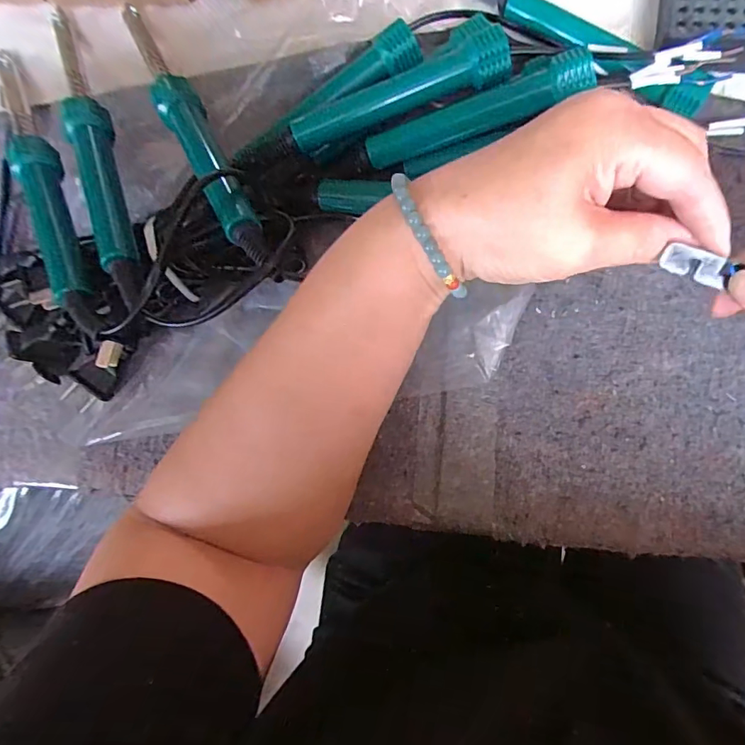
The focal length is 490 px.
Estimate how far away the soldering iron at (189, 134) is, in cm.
26.4
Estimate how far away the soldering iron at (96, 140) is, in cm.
27.3
